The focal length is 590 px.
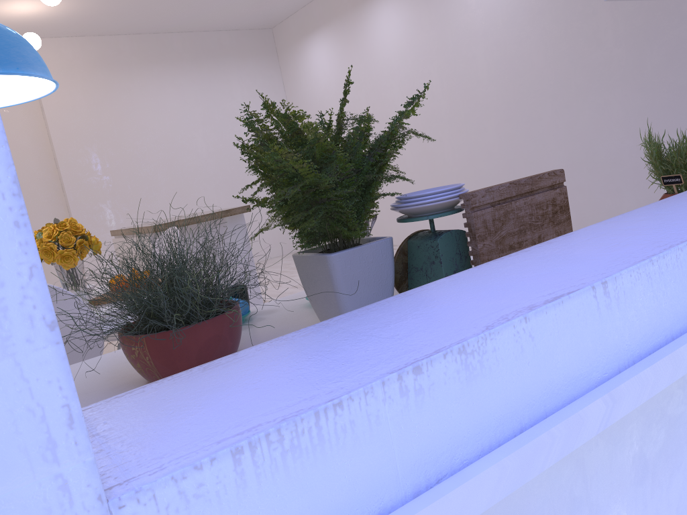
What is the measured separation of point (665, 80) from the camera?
3.94 metres

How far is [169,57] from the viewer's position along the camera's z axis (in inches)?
278

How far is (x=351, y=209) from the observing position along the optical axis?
119 cm

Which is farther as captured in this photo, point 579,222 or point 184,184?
point 184,184

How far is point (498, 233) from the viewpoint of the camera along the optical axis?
1.18 m

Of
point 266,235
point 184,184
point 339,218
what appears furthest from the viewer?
point 266,235

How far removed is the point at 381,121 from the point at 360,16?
3.64ft

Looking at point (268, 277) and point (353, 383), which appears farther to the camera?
point (268, 277)

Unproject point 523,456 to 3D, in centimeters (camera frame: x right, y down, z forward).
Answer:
(13, 15, 44)

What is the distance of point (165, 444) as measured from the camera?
0.35 metres

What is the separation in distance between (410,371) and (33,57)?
6.32 ft

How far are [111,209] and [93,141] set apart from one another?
0.77m

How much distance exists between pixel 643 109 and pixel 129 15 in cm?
497

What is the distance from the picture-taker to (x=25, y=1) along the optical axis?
5.24 m

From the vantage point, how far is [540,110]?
478 centimetres

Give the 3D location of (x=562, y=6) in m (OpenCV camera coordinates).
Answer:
(1.62, -1.86, 4.41)

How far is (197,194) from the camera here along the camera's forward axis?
7.27 meters

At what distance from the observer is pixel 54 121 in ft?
21.0

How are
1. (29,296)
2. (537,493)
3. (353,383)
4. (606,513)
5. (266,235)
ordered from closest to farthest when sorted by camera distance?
(29,296) → (353,383) → (537,493) → (606,513) → (266,235)

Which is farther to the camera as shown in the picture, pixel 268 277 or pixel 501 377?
pixel 268 277

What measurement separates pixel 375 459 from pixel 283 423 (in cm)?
8

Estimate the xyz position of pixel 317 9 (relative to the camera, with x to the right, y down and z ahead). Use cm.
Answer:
(-30, -288, 689)

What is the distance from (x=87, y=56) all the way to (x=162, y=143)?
119cm
